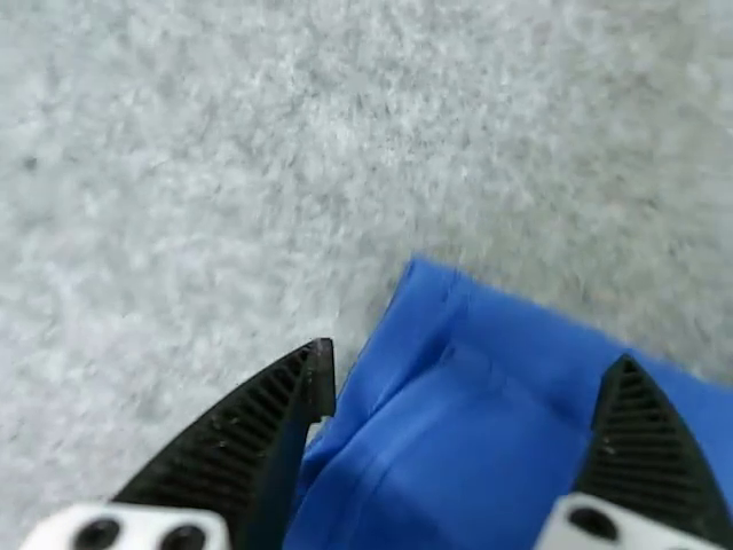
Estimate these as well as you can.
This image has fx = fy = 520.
So how far is the surface at (258, 30) from the surface at (97, 309)? In cm, please. Answer in JSON.
Answer: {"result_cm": 8.3}
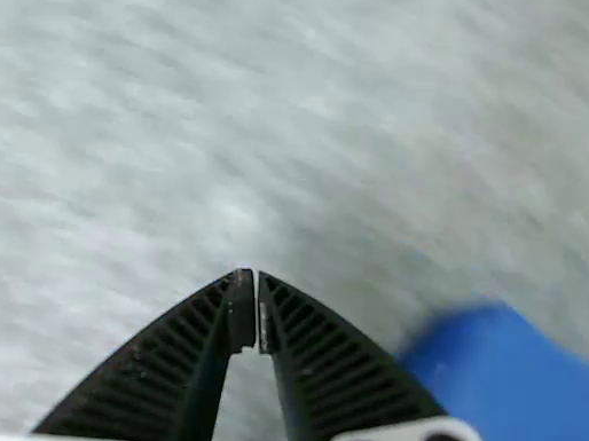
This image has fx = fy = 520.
So how far is the surface at (80, 113) from the surface at (340, 5)? In cm, please. Answer in JSON.
Answer: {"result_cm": 6.9}
